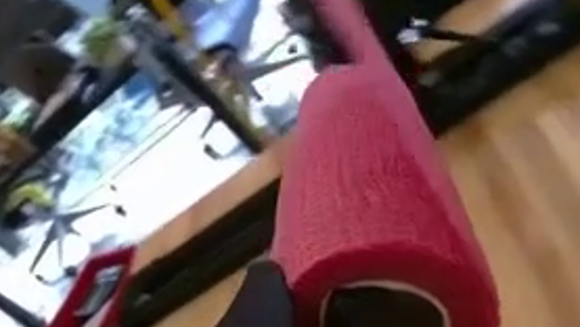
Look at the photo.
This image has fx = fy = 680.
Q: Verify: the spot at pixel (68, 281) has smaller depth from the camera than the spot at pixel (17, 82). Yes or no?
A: no
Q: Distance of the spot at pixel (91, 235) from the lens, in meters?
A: 3.64
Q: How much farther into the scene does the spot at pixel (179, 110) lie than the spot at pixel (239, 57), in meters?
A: 0.55
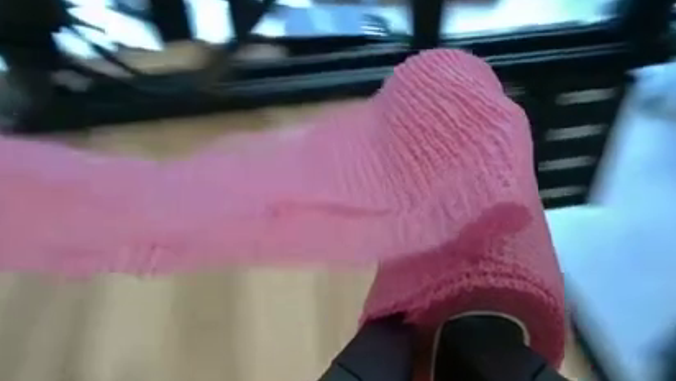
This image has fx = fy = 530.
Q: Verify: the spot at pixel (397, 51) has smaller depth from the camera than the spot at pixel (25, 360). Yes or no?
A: no
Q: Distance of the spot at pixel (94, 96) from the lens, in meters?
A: 0.53
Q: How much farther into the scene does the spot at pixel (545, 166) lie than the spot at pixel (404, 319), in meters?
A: 0.53
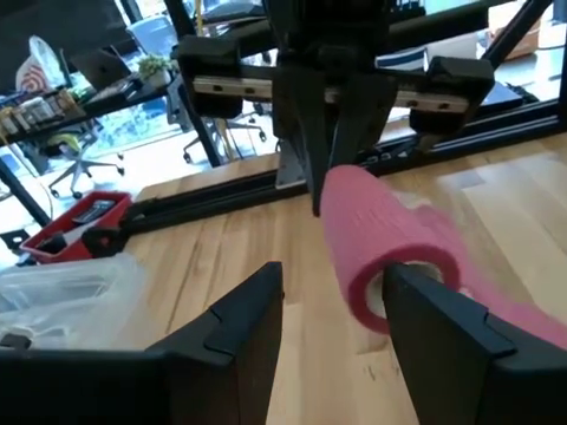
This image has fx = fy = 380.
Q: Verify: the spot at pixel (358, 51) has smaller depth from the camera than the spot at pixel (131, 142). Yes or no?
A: yes
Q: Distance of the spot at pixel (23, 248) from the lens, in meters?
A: 2.34
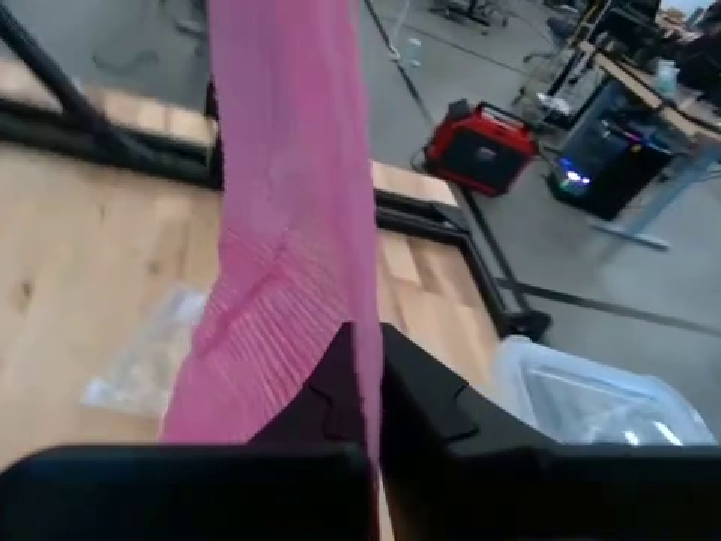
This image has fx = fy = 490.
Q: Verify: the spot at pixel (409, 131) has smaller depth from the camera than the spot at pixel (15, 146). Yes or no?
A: no
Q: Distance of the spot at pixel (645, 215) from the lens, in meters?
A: 3.15
